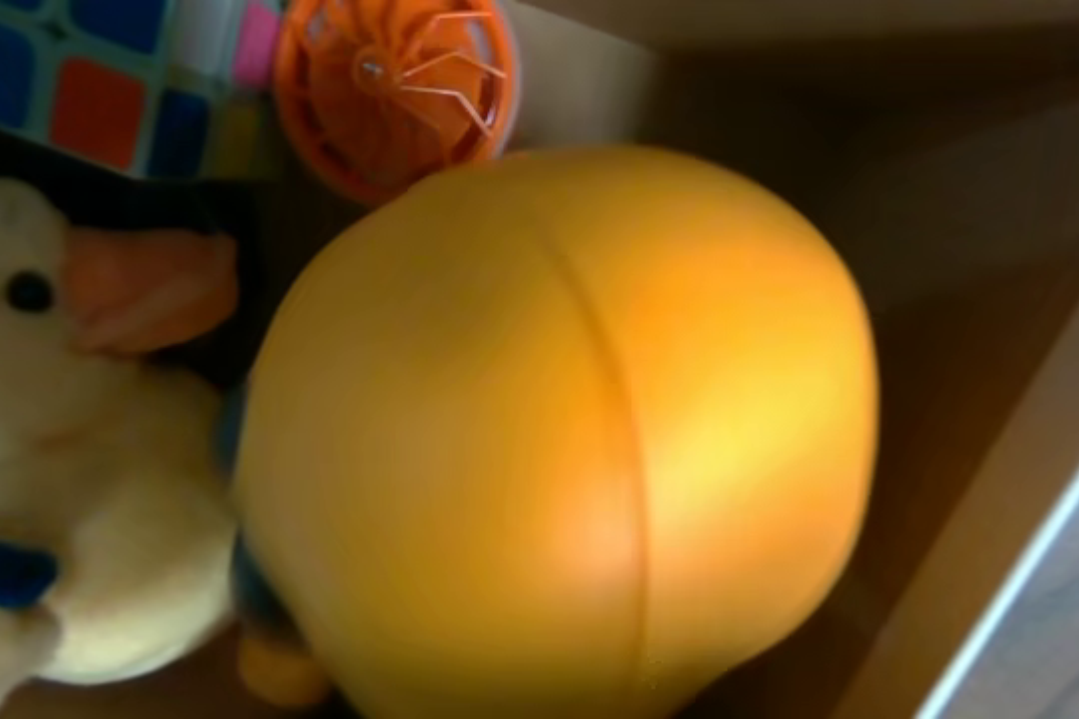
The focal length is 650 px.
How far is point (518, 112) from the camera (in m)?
0.149
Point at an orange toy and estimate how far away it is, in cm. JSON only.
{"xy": [394, 86], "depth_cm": 13.4}
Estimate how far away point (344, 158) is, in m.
0.141
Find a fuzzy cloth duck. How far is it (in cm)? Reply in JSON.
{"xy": [48, 522], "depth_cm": 10.7}
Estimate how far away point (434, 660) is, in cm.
7.0
